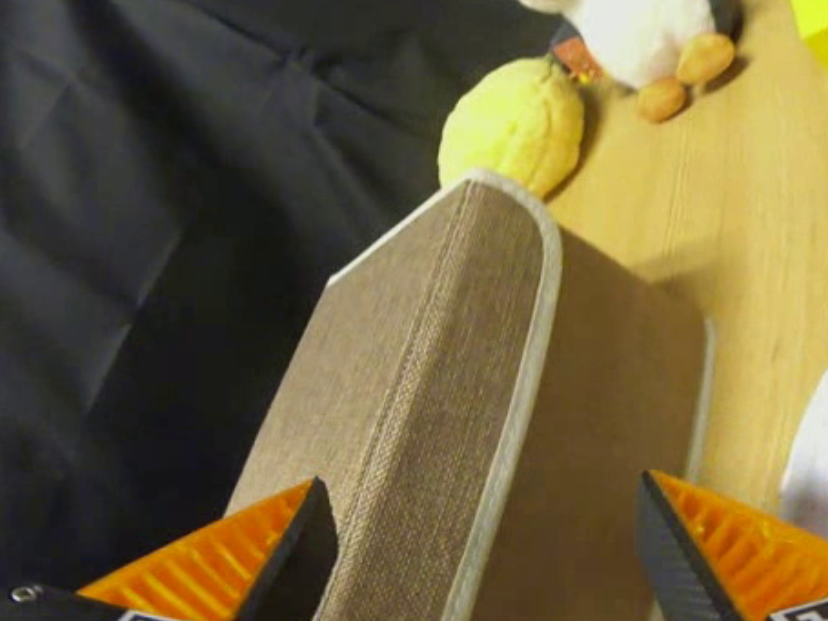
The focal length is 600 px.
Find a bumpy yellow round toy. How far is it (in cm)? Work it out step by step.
Pixel: (510, 128)
Edges: (450, 116), (580, 133)
Size in pixels = √((580 − 450)² + (133 − 116)²) = 131 px
Real size ≈ 12.6 cm
Distance from the camera = focal length × real size / size in pixels = 600 × 12.6 / 131 = 57.7 cm
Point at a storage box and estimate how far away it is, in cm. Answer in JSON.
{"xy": [495, 383], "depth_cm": 21.9}
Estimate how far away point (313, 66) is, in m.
1.084
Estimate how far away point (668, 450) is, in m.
0.260
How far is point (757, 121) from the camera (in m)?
0.387
